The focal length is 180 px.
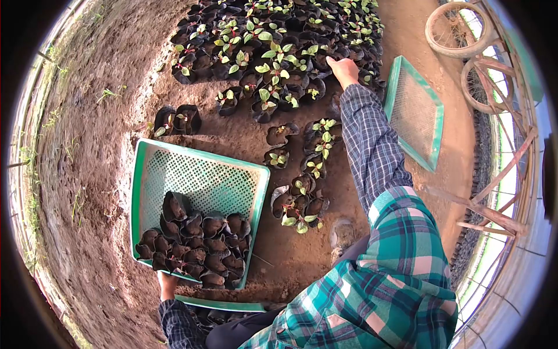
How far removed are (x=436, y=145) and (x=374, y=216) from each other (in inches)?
35.30

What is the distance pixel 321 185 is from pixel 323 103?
0.933 feet

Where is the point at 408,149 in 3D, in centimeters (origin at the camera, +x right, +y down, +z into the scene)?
(53.5, -12.7, 61.9)

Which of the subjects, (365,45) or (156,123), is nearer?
(156,123)

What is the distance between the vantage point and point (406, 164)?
0.723 m

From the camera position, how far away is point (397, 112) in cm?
62.7

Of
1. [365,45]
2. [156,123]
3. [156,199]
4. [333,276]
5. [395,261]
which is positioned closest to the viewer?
[395,261]

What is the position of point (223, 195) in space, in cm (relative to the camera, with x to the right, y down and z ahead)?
(-17.8, 4.9, 52.3)

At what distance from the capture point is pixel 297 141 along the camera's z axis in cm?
55.3

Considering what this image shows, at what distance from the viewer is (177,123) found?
414 millimetres

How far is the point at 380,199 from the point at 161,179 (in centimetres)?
58.1

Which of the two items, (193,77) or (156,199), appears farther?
(156,199)

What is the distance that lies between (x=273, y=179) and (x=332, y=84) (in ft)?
1.303

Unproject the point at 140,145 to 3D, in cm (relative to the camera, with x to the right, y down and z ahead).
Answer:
(-43.2, -10.2, 41.3)

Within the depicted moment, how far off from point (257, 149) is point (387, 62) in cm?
82.5

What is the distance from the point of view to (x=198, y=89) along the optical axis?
1.535 feet

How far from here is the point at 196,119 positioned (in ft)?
1.466

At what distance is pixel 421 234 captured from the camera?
0.486ft

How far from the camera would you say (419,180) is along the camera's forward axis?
0.767m

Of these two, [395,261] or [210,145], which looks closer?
[395,261]

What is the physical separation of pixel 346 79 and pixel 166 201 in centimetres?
59.8

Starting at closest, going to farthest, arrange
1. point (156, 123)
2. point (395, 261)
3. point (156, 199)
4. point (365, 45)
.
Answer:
point (395, 261), point (156, 123), point (156, 199), point (365, 45)

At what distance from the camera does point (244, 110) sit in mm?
514
